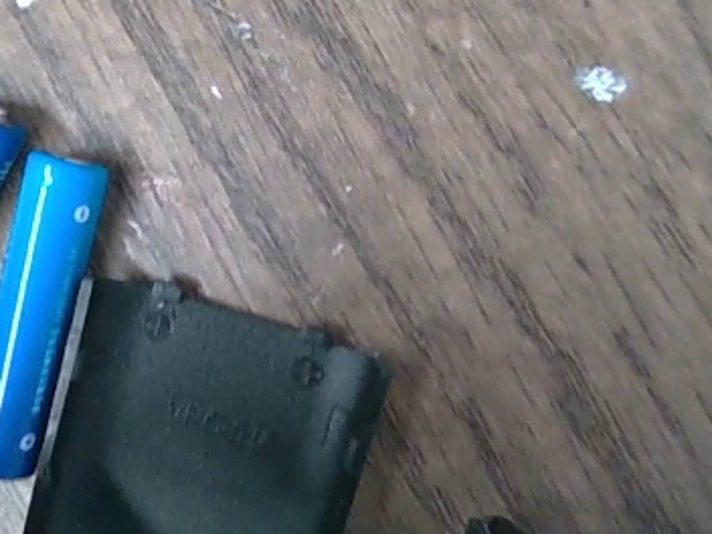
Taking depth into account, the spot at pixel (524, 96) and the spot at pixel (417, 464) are 4.8 cm apart.
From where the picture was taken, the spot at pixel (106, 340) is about 9.8 cm away.
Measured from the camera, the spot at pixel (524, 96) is 9.9 cm away.
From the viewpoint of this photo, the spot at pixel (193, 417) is 9.8 cm away.
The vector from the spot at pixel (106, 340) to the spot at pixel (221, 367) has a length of 1.5 cm.
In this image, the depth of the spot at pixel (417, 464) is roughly 10.4 cm.
